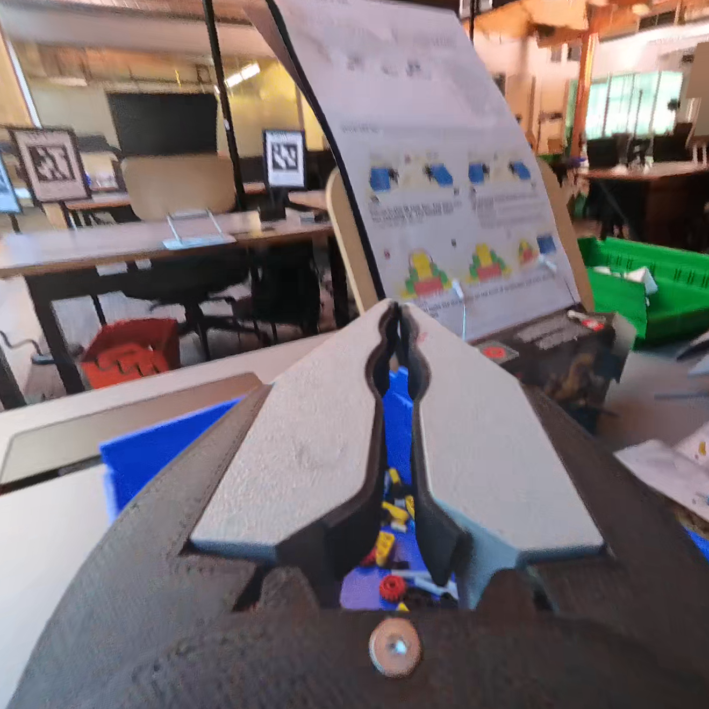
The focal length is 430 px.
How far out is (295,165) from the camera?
247.9cm

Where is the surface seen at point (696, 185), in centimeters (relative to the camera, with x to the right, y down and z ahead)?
(265.0, -131.0, 302.1)

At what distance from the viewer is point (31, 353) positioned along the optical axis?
2633 mm

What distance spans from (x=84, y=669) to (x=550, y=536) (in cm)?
6.2

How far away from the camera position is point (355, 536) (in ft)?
0.24

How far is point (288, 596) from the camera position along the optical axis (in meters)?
0.06

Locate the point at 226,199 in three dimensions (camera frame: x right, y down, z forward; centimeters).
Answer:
(-46.0, -58.5, 167.1)

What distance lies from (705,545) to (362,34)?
56.1cm

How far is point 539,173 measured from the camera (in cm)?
52.6

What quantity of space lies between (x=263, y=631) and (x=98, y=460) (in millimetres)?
478

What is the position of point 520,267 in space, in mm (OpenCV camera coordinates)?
(198, -102, 486)

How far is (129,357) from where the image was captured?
5.974 ft

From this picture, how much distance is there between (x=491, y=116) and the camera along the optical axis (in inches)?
20.35

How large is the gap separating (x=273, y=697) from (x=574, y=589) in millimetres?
40

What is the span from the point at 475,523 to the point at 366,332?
59 millimetres

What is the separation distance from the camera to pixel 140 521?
0.238 ft

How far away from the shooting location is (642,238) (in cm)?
306.3
